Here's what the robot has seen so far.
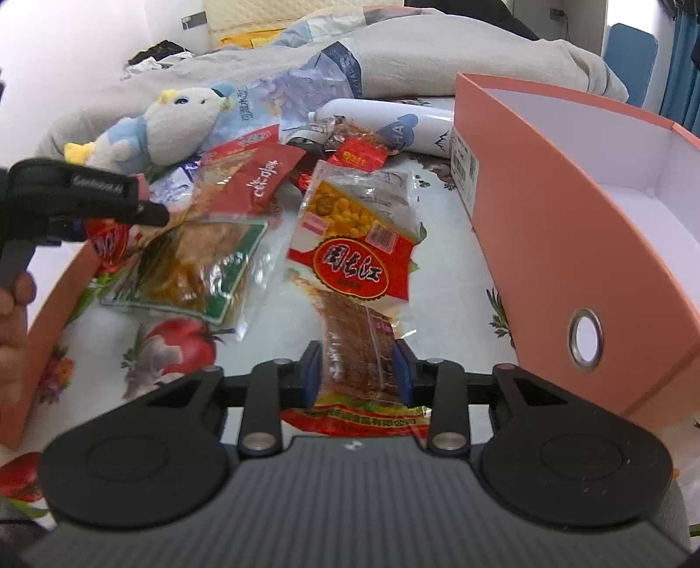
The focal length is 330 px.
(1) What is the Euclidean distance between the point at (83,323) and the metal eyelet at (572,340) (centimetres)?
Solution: Around 34.3 cm.
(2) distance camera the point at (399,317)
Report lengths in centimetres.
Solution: Around 20.8 cm.
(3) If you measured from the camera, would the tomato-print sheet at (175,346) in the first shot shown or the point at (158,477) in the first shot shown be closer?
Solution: The point at (158,477) in the first shot shown.
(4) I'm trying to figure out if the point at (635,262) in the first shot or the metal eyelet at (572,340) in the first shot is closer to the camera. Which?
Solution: The point at (635,262) in the first shot.
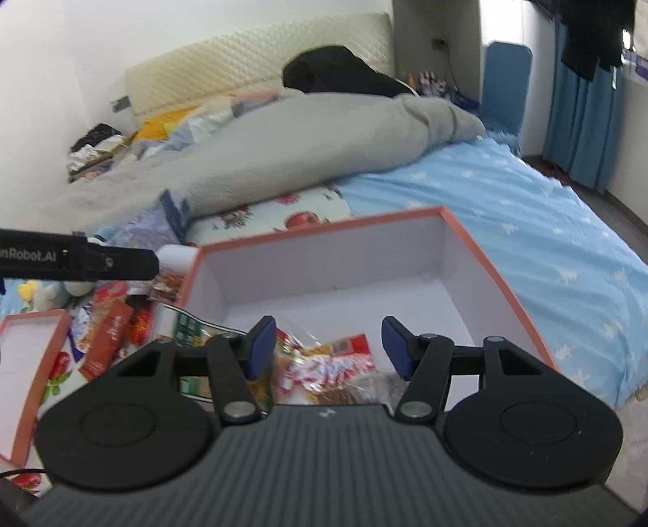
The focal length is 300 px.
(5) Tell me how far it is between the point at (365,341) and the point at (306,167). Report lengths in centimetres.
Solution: Around 45.3 cm.
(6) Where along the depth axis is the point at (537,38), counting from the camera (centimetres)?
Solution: Around 125.8 cm.
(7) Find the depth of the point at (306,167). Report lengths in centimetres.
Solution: Around 66.9 cm.
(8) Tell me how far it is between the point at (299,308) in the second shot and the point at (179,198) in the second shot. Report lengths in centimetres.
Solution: Around 33.0 cm.
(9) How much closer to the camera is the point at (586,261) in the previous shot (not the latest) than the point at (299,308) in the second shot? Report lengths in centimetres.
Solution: 32.1 cm.
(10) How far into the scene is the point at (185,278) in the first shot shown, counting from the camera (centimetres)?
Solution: Around 21.4 cm.
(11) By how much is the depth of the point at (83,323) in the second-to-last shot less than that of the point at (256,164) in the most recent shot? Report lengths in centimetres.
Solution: 45.8 cm.
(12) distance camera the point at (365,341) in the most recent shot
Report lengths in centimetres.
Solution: Around 34.3 cm.
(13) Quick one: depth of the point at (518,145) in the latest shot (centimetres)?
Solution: Around 134.6 cm.
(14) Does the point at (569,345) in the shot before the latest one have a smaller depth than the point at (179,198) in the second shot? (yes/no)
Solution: Yes.
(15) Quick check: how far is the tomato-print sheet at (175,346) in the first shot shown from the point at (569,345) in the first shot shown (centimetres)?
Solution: Around 23.1 cm.
